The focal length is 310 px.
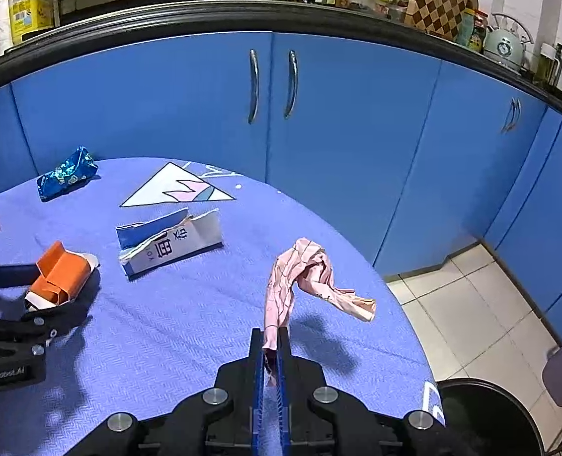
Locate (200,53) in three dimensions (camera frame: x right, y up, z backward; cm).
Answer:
(-10.3, 23.6, -34.9)

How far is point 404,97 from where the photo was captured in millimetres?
526

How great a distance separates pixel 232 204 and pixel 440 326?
889mm

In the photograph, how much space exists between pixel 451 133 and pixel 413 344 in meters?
0.635

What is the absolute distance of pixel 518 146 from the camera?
78.6cm

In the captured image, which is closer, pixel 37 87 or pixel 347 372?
pixel 347 372

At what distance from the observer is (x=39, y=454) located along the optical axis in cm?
9.8

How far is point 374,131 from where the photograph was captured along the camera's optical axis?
0.558 meters

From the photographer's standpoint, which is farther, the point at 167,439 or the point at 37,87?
the point at 37,87

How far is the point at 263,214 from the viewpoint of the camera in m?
0.280

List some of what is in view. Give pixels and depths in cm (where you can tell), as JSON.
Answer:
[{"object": "tiled floor", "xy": [482, 304], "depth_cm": 95.5}, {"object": "yellow bottle", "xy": [28, 4]}, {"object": "pale green kettle", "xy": [505, 46]}]

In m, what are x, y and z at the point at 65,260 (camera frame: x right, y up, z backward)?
(-0.154, -0.019, -0.178)

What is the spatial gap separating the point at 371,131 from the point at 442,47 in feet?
0.816

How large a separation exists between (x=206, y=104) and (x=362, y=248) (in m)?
0.573

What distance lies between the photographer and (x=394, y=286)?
992 mm

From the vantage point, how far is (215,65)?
1.213ft

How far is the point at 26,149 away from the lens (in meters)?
0.316

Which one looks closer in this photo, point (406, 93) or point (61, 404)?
point (61, 404)
